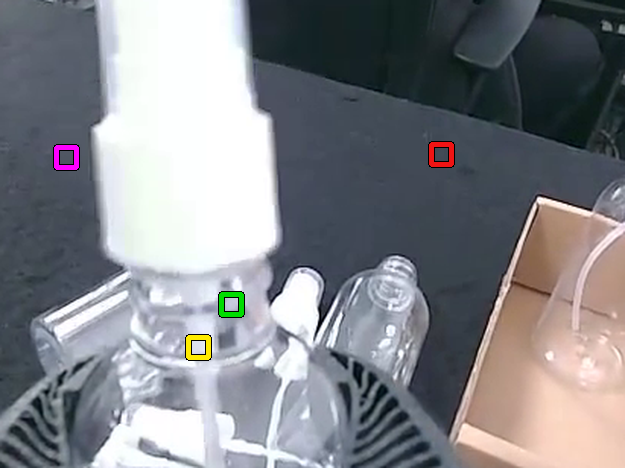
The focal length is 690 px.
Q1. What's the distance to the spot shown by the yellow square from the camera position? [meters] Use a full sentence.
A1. The range from the camera to the spot shown by the yellow square is 0.101 metres.

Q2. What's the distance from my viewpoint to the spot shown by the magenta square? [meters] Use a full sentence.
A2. The spot shown by the magenta square sits 0.473 metres from the camera.

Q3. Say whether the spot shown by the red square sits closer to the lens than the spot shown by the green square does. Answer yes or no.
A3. No.

